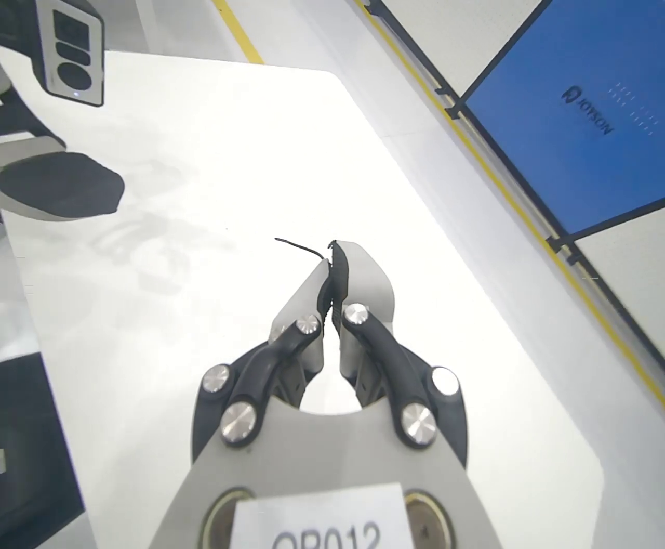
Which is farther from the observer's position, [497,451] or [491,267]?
[491,267]

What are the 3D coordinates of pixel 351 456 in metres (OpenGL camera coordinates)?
(0.003, -0.043, -0.052)

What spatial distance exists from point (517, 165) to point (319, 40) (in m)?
1.776

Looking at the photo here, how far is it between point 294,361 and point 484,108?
246.9 cm

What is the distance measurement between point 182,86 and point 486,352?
2.219ft

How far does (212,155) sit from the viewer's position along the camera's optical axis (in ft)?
1.158

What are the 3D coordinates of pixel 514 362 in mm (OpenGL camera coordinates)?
(315, -178, -416)

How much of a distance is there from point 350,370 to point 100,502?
27.3cm

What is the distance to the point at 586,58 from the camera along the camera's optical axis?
1388 mm

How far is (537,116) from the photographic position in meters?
1.645

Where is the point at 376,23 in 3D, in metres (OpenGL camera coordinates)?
(0.358, 2.154, -2.111)

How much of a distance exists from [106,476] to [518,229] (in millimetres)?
2199

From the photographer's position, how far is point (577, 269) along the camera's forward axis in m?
1.781

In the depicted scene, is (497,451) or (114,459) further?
(497,451)

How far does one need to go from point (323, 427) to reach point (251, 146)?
426 millimetres

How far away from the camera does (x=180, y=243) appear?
288mm

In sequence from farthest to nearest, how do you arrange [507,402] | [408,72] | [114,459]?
1. [408,72]
2. [507,402]
3. [114,459]

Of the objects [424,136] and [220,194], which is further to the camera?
[424,136]

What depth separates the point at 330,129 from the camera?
0.478m

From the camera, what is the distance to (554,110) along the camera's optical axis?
1.574 metres

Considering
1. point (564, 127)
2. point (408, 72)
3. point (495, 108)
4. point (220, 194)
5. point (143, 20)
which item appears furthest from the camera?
point (408, 72)

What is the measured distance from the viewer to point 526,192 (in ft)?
6.044

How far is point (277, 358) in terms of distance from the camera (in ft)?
0.250
